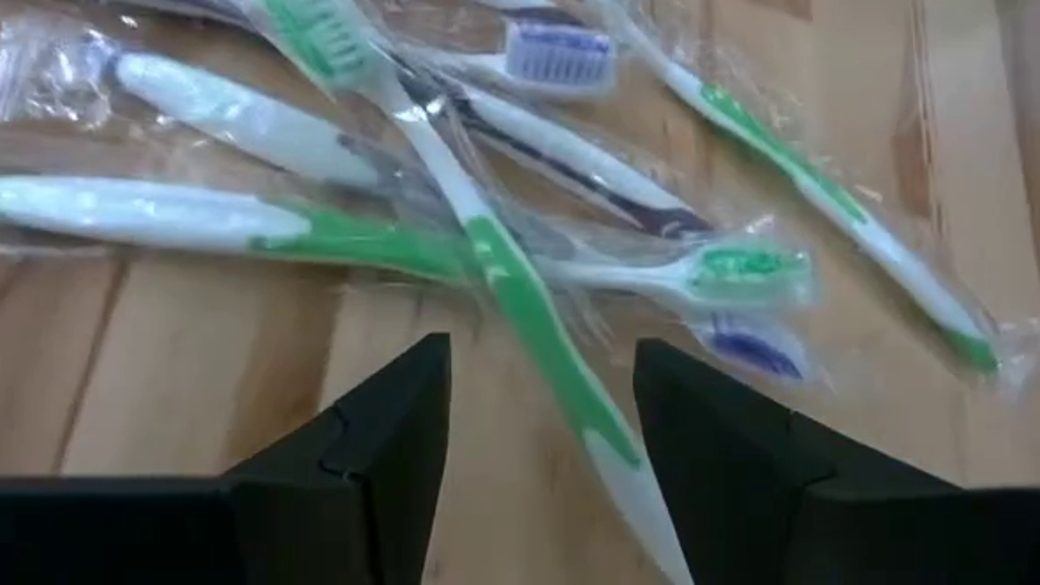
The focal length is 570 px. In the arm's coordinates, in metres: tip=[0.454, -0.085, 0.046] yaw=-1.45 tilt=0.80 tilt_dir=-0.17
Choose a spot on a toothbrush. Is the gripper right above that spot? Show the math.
Toothbrush: pixel (968, 335)
Spot straight below the gripper: (506, 400)
Offset right in the picture ≈ 0.145 m
Offset up in the picture ≈ 0.026 m
Picture right, in the arm's axes = (cos(yaw), sin(yaw)) = (cos(-1.45), sin(-1.45)) = (0.121, -0.993)
Picture up, in the arm's axes = (-sin(yaw), cos(yaw)) = (0.993, 0.121)
Move = offset right × picture right + offset up × picture up = 0.145 × (0.121, -0.993) + 0.026 × (0.993, 0.121) = (0.043, -0.141) m
Goal = tip + move = (0.454, -0.085) + (0.043, -0.141) = (0.497, -0.226) m
Distance to move = √(0.043² + (-0.141)²) = 0.147 m
Lined up (within 0.02 m)? 0.147 ≥ 0.02, so no
